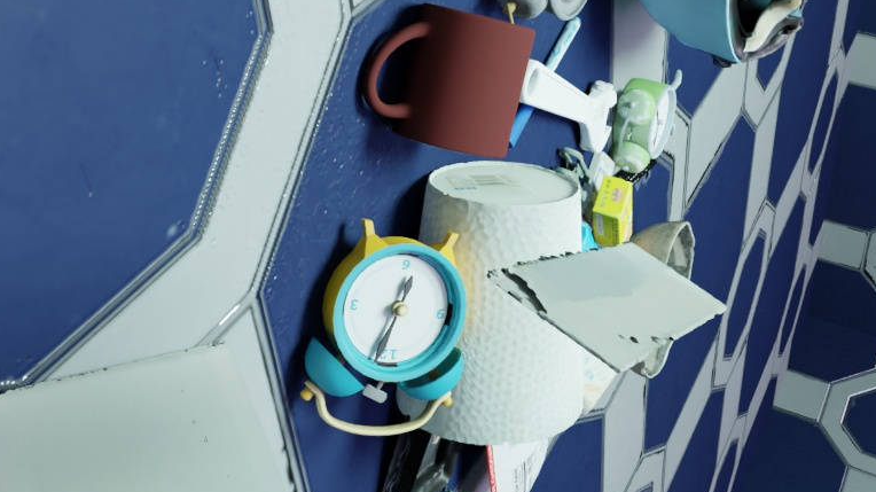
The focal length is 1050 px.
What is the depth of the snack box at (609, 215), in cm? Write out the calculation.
Opposite edges: (610, 175), (610, 246)
Physical size ≈ 7.2 cm
Size in pixels = 246 − 175 = 71 px
Depth = focal length × physical size / size in pixels = 1050 × 7.2 / 71 = 106.5 cm
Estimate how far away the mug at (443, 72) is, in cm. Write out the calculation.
Opposite edges: (367, 65), (518, 102)
Physical size ≈ 9.6 cm
Size in pixels = √((518 − 367)² + (102 − 65)²) = 155 px
Depth = focal length × physical size / size in pixels = 1050 × 9.6 / 155 = 65.0 cm
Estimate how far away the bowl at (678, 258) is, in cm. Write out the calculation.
Opposite edges: (650, 225), (655, 376)
Physical size ≈ 16.8 cm
Size in pixels = √((655 − 650)² + (376 − 225)²) = 151 px
Depth = focal length × physical size / size in pixels = 1050 × 16.8 / 151 = 116.8 cm
